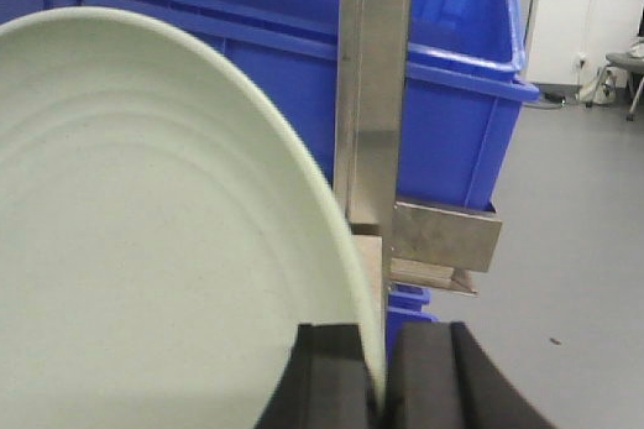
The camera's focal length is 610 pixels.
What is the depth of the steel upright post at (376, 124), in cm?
59.1
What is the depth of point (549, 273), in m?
2.00
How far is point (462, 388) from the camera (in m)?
0.09
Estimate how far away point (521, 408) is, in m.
0.09
